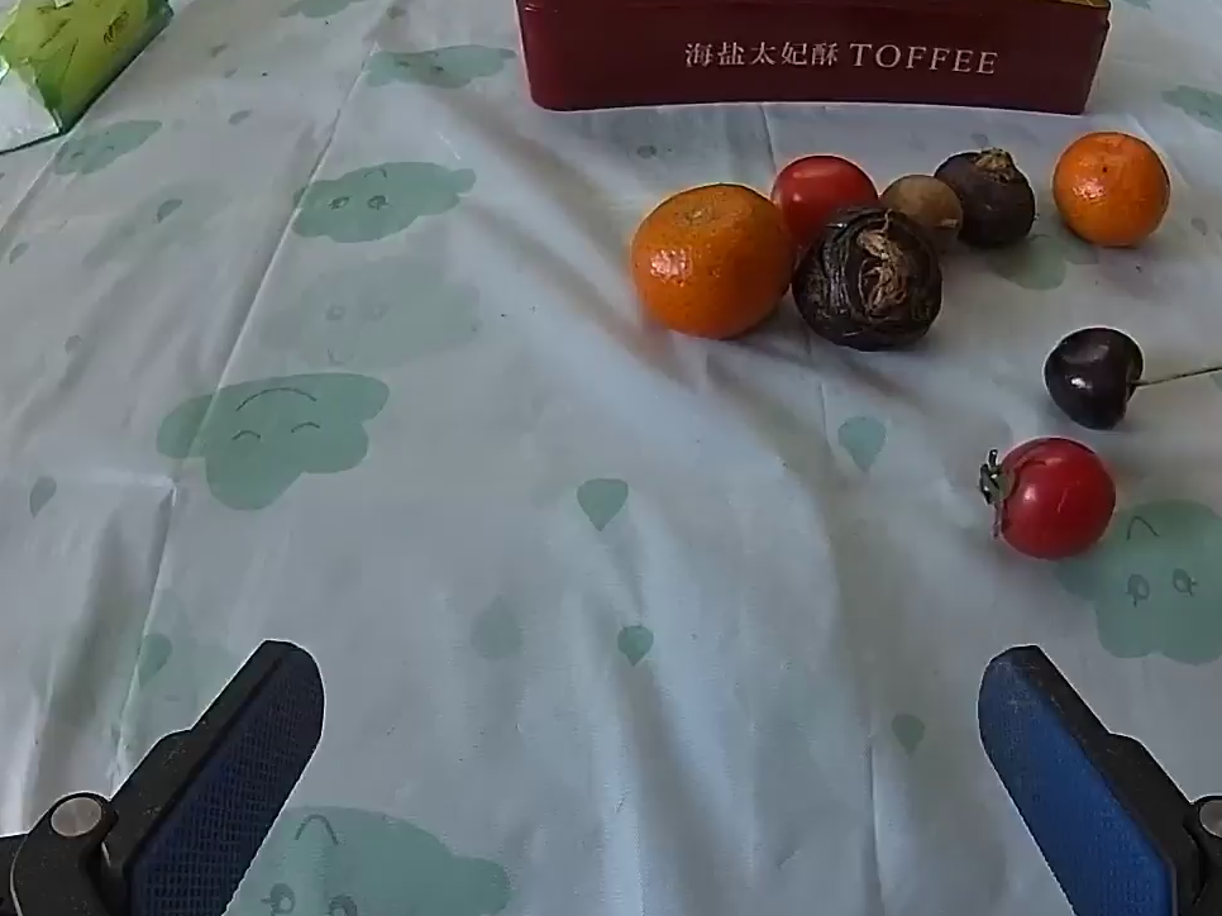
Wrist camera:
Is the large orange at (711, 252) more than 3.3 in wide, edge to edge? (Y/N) N
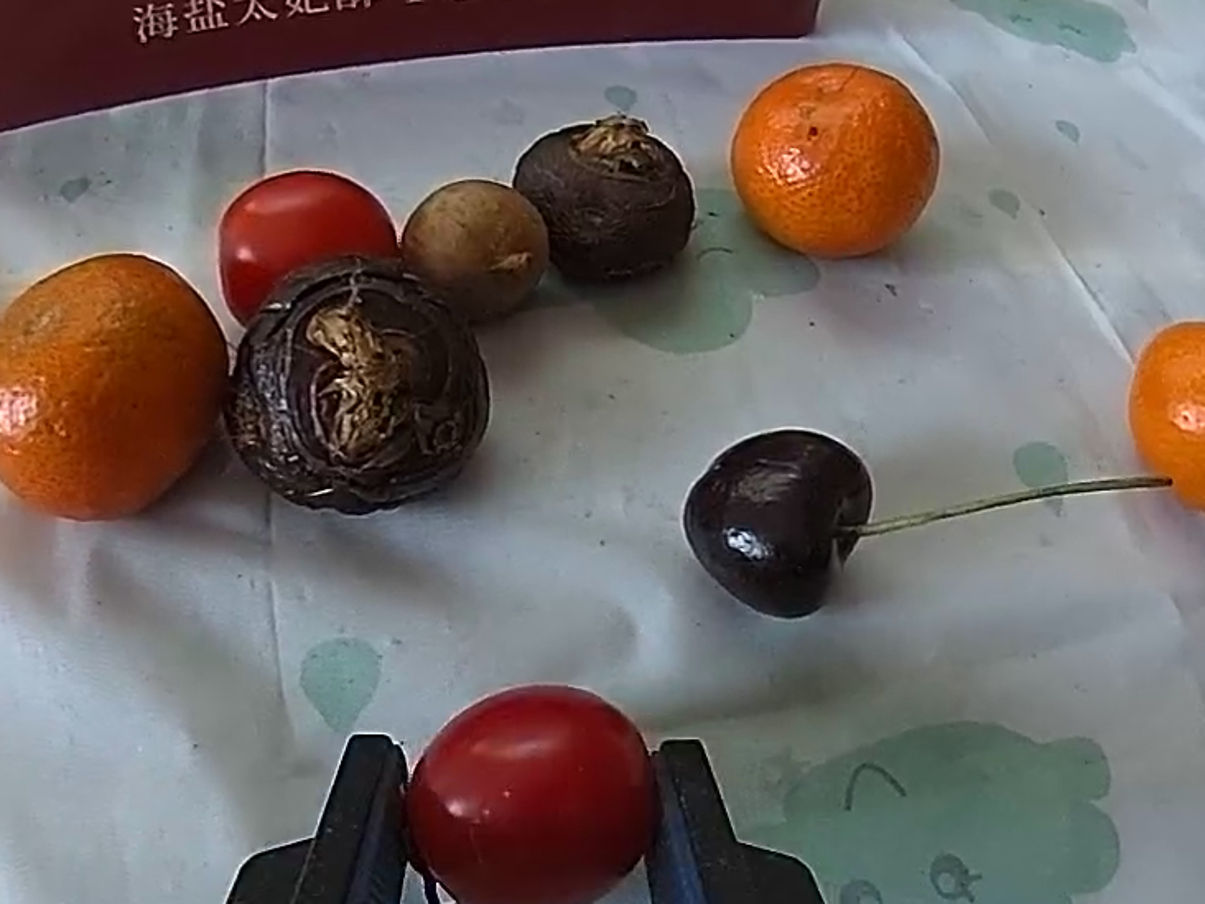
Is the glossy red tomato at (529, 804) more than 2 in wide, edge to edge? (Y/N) N
